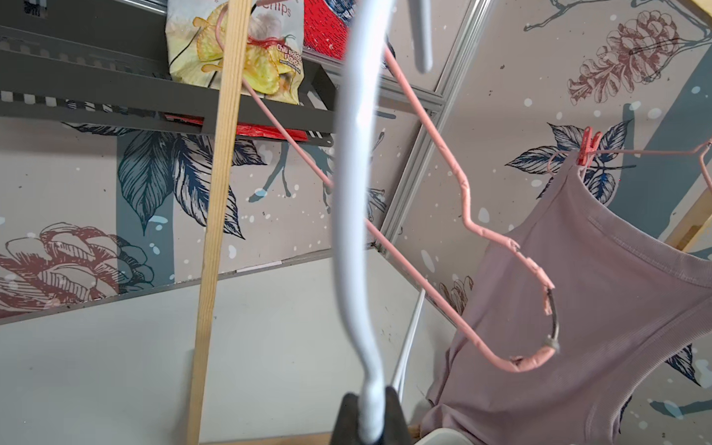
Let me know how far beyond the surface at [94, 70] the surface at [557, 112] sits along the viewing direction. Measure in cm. 37.2 centimeters
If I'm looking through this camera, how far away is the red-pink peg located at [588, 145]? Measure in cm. 49.0 centimeters
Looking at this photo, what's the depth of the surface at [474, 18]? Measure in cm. 74.7 centimeters
